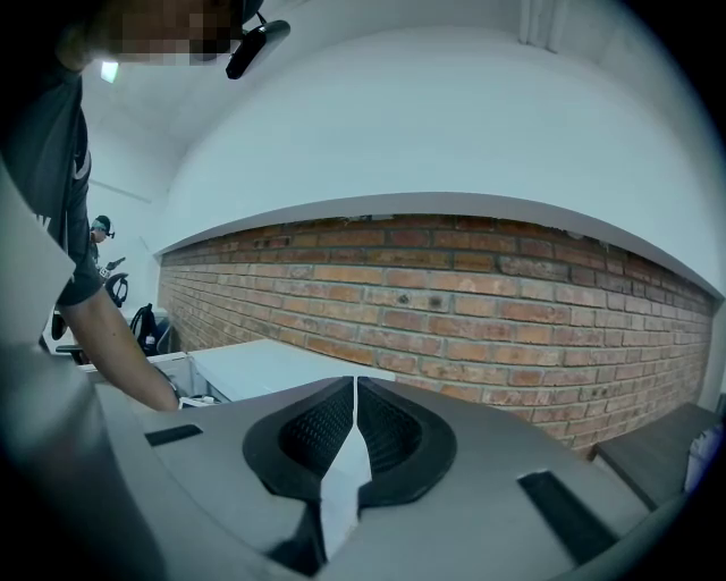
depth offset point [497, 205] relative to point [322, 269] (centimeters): -25.9
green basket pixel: Not in this picture
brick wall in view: Yes
